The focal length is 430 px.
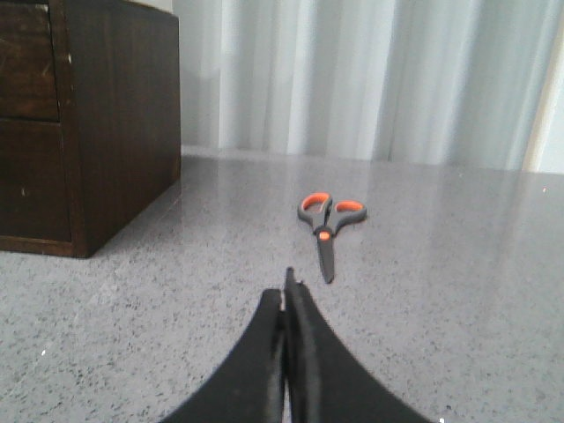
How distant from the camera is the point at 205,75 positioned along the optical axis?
76.0 centimetres

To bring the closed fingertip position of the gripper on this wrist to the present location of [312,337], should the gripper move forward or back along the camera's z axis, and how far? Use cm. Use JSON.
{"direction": "back", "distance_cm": 3.1}

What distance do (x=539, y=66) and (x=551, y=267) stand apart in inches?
17.51

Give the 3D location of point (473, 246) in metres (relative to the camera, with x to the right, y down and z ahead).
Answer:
(0.197, 0.046, 0.443)

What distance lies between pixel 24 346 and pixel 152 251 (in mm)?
137

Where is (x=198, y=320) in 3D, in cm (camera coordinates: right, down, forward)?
(-5.4, 8.0, 29.4)

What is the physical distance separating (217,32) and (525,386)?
26.25 inches

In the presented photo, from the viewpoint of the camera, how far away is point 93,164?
0.353 metres

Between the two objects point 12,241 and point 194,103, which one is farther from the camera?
point 194,103

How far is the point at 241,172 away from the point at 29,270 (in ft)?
1.139

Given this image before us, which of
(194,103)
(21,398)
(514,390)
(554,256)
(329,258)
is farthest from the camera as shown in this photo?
(194,103)

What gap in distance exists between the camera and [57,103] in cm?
31.8

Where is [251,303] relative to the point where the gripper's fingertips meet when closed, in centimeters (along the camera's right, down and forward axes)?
(-2.3, 4.3, 20.0)

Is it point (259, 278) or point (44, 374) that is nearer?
point (44, 374)

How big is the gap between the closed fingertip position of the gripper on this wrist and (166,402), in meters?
0.145

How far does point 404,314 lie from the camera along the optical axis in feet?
1.043

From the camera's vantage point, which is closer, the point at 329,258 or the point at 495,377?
the point at 495,377

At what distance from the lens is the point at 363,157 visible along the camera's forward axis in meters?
0.778

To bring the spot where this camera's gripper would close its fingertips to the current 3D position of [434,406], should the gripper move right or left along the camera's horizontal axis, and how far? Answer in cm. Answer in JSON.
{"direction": "right", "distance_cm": 8.0}

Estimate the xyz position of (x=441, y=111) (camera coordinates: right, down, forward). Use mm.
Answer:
(277, -154, 748)

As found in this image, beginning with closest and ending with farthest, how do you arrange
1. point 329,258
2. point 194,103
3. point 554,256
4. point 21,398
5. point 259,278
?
point 21,398
point 259,278
point 329,258
point 554,256
point 194,103

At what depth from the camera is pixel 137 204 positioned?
17.66 inches

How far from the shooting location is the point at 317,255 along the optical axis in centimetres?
39.9

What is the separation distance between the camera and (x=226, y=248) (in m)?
0.400

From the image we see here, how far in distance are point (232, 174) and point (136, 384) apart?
417 mm

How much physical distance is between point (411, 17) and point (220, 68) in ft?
1.066

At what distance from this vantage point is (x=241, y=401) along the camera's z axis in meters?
0.066
